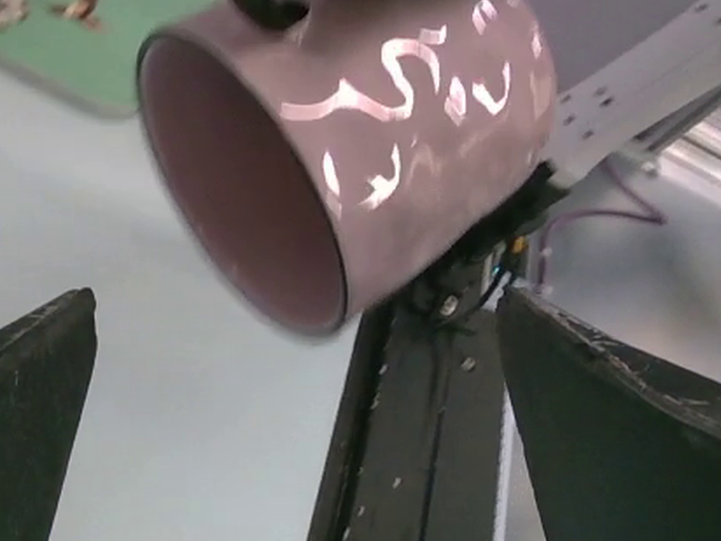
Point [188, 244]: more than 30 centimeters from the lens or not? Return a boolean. true
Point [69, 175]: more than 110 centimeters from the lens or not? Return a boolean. false
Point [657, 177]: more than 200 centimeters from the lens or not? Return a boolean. false
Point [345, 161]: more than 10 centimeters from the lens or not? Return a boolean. true
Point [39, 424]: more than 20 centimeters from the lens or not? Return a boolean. false
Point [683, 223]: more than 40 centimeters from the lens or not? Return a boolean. true
